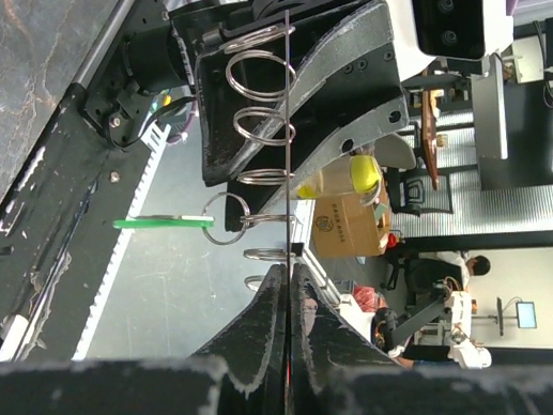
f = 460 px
The camera is separated from the spot at 29,307 by 0.377 m.
Between the spot at 149,270 and the spot at 349,242, the one that comes first in depth is the spot at 149,270.
Comparing the spot at 377,74 with the spot at 92,151, the nearer to the camera is the spot at 377,74.
The spot at 372,47 appears at a camera distance of 0.227 m.
The range from the camera to the spot at 438,29 is 0.249 m.
